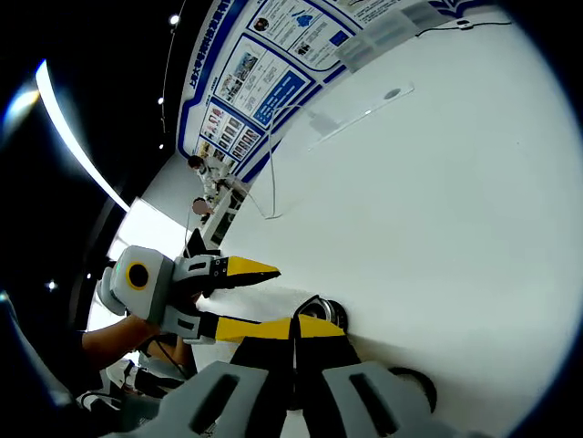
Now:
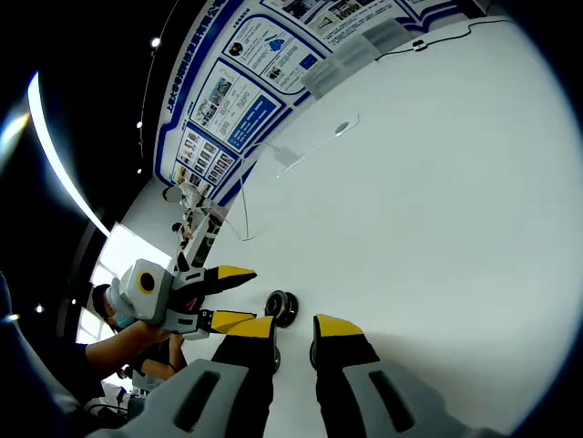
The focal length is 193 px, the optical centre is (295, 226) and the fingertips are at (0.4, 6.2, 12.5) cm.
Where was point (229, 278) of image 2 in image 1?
[240, 276]
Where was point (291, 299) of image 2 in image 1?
[337, 309]
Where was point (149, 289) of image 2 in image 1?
[141, 285]
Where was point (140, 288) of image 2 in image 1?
[129, 284]
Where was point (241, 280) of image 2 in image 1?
[258, 279]
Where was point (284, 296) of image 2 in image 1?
[328, 306]
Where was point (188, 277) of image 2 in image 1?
[191, 267]
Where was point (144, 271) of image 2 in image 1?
[135, 262]
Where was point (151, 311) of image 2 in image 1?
[145, 310]
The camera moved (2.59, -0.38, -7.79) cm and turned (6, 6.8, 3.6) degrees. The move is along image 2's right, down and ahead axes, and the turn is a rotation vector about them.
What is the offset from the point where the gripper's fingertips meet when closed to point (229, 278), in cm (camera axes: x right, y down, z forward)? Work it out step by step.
Same point in image 1: (240, 276)
Lens distortion: too large to triangulate
Estimated depth ≈ 21.0 cm
Right of the camera ≈ -7.7 cm
Down from the camera ≈ 6.1 cm
From the fingertips = (right, down, depth) - fingertips = (-7.7, 6.1, 21.0) - (0.4, 6.2, 12.5) = (-8.1, -0.1, 8.5) cm
Is that point where the fingertips would close? no
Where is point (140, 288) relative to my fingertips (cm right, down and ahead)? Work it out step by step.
Same point in image 1: (129, 284)
Lens distortion: too large to triangulate
Estimated depth ≈ 16.3 cm
Right of the camera ≈ -18.0 cm
Down from the camera ≈ 7.3 cm
From the fingertips = (right, down, depth) - fingertips = (-18.0, 7.3, 16.3) - (0.4, 6.2, 12.5) = (-18.4, 1.1, 3.8) cm
Is that point where the fingertips would close? no
